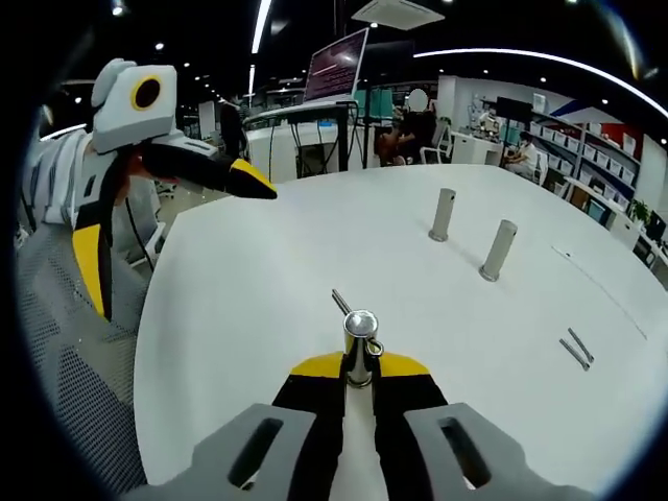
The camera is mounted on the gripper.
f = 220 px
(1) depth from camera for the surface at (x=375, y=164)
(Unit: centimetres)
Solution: 213.6 centimetres
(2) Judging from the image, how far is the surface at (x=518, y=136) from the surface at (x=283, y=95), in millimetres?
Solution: 5008 millimetres
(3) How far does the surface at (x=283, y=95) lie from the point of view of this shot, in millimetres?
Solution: 4128 millimetres
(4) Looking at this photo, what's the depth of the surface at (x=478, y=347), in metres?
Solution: 0.142 metres
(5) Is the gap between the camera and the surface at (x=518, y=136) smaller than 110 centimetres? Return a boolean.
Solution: false
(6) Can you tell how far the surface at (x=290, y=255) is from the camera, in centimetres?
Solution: 24.0 centimetres
